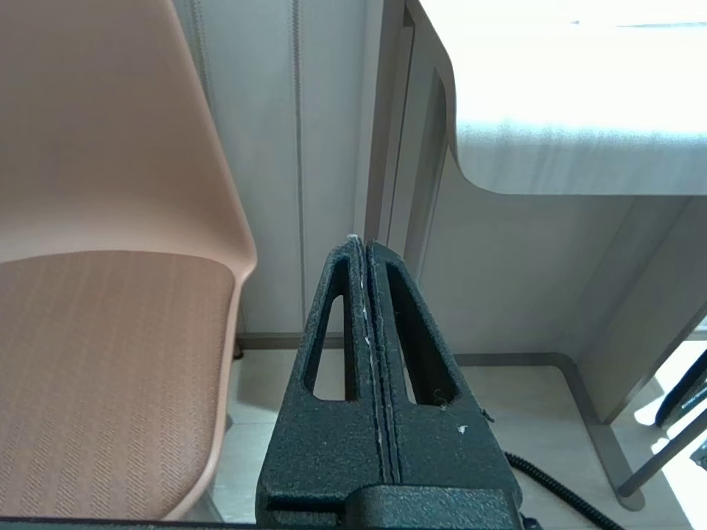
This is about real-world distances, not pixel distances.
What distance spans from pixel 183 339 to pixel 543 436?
2.729 feet

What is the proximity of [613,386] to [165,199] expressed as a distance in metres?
1.006

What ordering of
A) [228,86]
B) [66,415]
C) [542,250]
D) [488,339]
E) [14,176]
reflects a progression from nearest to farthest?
[66,415] → [14,176] → [228,86] → [542,250] → [488,339]

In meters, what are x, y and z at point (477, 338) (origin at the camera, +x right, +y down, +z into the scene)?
(0.283, 0.169, 1.118)

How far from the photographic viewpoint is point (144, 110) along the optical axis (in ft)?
1.672

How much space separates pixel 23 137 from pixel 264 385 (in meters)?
0.719

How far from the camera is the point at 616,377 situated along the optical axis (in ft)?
3.472

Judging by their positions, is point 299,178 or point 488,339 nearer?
point 299,178

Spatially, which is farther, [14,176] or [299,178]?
[299,178]

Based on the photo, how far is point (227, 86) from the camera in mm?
686

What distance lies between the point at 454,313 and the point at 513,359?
0.789 feet

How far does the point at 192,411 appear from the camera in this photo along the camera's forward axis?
1.330 feet

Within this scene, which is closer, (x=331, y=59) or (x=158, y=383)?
(x=158, y=383)

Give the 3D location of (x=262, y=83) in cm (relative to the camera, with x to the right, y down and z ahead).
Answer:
(-13.2, -26.2, 68.5)

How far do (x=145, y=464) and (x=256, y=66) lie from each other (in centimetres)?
52.9

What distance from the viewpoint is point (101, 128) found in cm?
51.3

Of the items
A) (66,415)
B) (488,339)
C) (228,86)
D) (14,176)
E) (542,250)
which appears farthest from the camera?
(488,339)

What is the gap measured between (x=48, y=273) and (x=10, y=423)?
0.181m

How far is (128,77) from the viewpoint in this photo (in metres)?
0.487

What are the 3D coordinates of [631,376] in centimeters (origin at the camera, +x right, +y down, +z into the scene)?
(57.4, 23.2, 101.9)

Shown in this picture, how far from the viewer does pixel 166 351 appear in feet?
1.469

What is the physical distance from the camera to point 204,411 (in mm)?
407

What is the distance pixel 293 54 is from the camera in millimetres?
654
